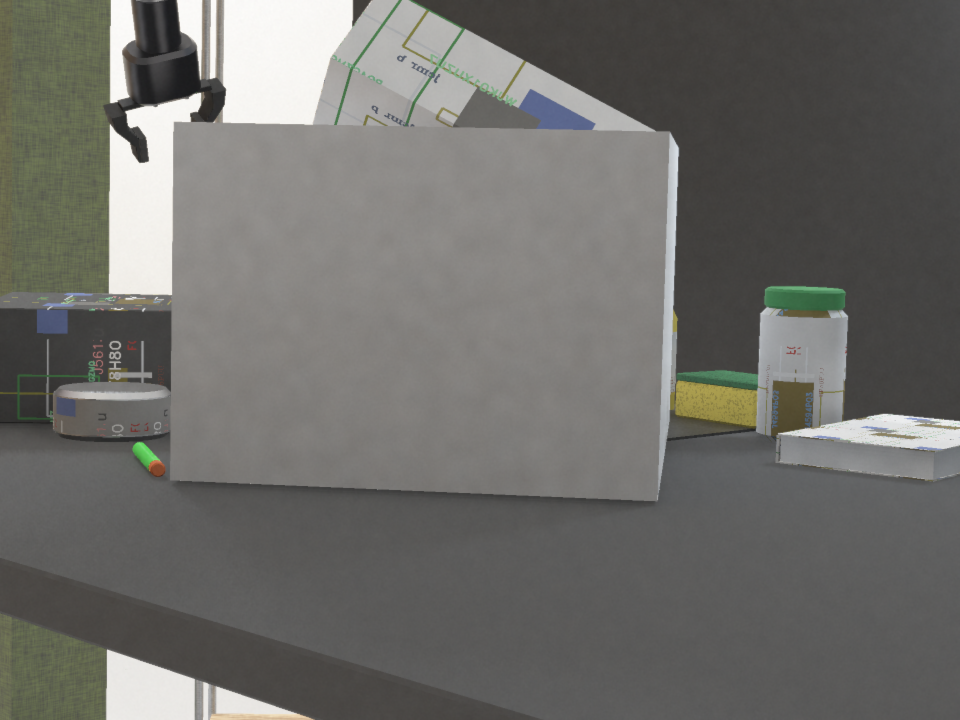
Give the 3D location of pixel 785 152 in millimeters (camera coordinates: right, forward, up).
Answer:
(309, 1895, 210)

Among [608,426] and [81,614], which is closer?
[81,614]

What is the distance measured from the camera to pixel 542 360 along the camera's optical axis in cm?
112.2

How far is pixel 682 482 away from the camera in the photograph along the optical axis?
121.1 cm

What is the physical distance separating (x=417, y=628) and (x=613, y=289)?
0.37 meters

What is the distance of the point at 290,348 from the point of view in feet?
3.74

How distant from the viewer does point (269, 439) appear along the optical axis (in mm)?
1146

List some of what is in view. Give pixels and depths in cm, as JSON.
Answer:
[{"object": "box", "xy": [78, 346], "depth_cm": 140.6}, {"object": "sponge", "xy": [718, 397], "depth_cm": 150.7}]

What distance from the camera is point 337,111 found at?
1175 millimetres

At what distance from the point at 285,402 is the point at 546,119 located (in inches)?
9.34

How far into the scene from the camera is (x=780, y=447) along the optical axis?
1.31 metres

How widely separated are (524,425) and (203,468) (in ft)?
0.66

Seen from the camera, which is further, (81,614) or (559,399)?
(559,399)

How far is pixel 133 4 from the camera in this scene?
1.86 meters

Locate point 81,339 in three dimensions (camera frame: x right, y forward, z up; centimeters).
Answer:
(-29.9, 140.6, 1.5)

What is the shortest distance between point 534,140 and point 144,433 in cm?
40.0

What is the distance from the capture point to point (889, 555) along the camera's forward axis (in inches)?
38.61
